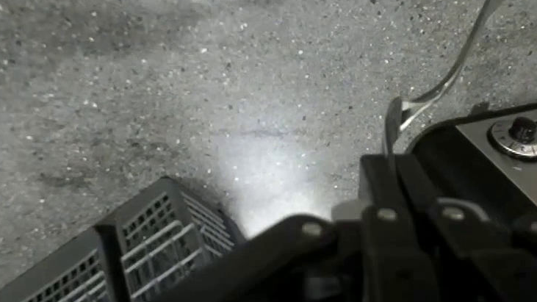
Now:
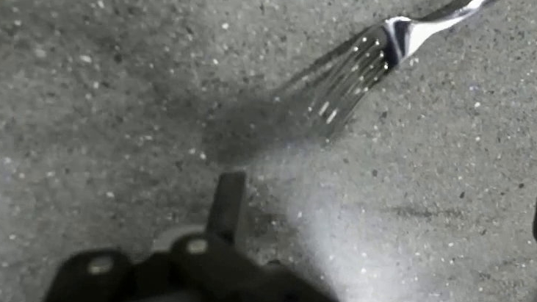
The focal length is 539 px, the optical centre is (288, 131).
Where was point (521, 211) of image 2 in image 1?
[355, 127]
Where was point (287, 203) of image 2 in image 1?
[166, 134]
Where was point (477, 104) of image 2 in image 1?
[300, 52]
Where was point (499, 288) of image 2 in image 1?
[350, 184]
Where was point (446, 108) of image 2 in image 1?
[276, 56]
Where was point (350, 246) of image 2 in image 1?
[222, 162]
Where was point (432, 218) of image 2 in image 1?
[284, 136]
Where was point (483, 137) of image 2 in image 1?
[310, 74]
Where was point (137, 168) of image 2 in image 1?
[45, 117]
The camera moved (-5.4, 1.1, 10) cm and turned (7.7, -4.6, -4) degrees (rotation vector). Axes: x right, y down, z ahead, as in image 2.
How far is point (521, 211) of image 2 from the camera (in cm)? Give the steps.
Same point in image 1: (355, 127)
Lens distortion: small
Without the rotation = (355, 127) rotated by (-7.7, 4.6, 4) degrees = (398, 207)
Shift in x = 398 - 521 = -123 px
Pixels from centre = 398 - 288 = 110 px
Depth = (focal length * move right - pixels from centre * move ahead) / shift = (539 * (-5.4) - 110 * 10) / (-123) = (-2910.6 - 1100) / (-123) = -4010.6 / (-123) = 32.6 cm
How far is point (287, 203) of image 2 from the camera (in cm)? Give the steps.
Same point in image 1: (166, 134)
Lens distortion: small
Without the rotation = (166, 134) rotated by (-7.7, 4.6, 4) degrees = (208, 199)
Shift in x = 208 - 287 = -79 px
Pixels from centre = 208 - 288 = -80 px
Depth = (focal length * move right - pixels from centre * move ahead) / shift = (539 * (-5.4) - (-80) * 10) / (-79) = (-2910.6 - (-800)) / (-79) = -2110.6 / (-79) = 26.7 cm
